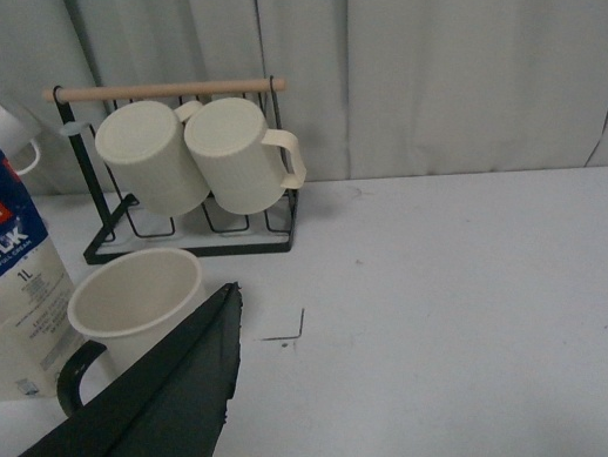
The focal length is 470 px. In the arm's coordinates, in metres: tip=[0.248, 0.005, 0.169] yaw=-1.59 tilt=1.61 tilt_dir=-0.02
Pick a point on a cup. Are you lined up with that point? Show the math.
Cup: pixel (137, 297)
Going straight down, the gripper lands: below the image
Offset right in the image: about -0.214 m
Offset up in the image: about 0.220 m
Image right, in the arm's axes = (cos(yaw), sin(yaw)) = (cos(-1.59), sin(-1.59)) = (-0.019, -1.000)
Image up, in the arm's axes = (-sin(yaw), cos(yaw)) = (1.000, -0.019)
Move = offset right * image right + offset up * image up = -0.214 * (-0.019, -1.000) + 0.220 * (1.000, -0.019) = (0.224, 0.210) m
Goal = tip + move = (0.248, 0.005) + (0.224, 0.210) = (0.472, 0.215) m
Length of the move = sqrt(0.224^2 + 0.210^2) = 0.307 m
Lined up (within 0.02 m)? 0.307 >= 0.02, so no
